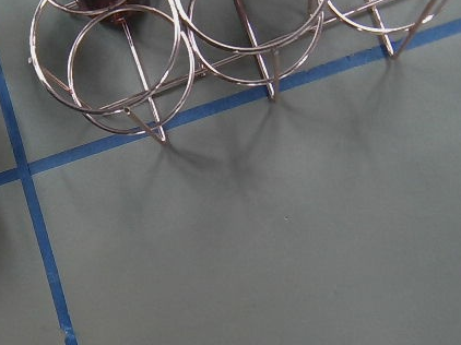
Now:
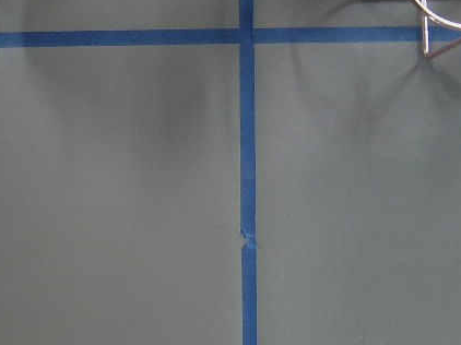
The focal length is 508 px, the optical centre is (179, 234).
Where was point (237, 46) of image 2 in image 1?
[19, 181]
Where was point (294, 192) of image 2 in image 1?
[93, 283]
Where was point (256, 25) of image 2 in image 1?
[29, 161]
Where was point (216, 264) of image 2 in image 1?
out of view
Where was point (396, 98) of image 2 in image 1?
[152, 184]
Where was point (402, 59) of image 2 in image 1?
[148, 151]
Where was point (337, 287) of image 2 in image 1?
out of view
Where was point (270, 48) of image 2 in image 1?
[44, 175]
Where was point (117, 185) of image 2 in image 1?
out of view
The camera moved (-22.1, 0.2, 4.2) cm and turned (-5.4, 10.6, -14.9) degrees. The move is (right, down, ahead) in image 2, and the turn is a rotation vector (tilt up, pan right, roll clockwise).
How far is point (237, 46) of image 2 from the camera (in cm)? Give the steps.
Match in image 1: (19, 181)
Lens distortion: small
Without the rotation = (19, 181) rotated by (5.4, -10.6, 14.9) degrees = (-67, 70)
Parallax in x = -67 - 237 = -304 px
Pixels from centre = -67 - 179 = -246 px
Depth = (focal length * move right - pixels from centre * move ahead) / parallax = (508 * (-22.1) - (-246) * 4.2) / (-304) = (-11226.8 - (-1033.2)) / (-304) = -10193.6 / (-304) = 33.5 cm
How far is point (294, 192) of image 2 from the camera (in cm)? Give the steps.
Match in image 1: (93, 283)
Lens distortion: small
Without the rotation = (93, 283) rotated by (5.4, -10.6, 14.9) degrees = (-11, 199)
Parallax in x = -11 - 294 = -305 px
Pixels from centre = -11 - 179 = -190 px
Depth = (focal length * move right - pixels from centre * move ahead) / parallax = (508 * (-22.1) - (-190) * 4.2) / (-305) = (-11226.8 - (-798)) / (-305) = -10428.8 / (-305) = 34.2 cm
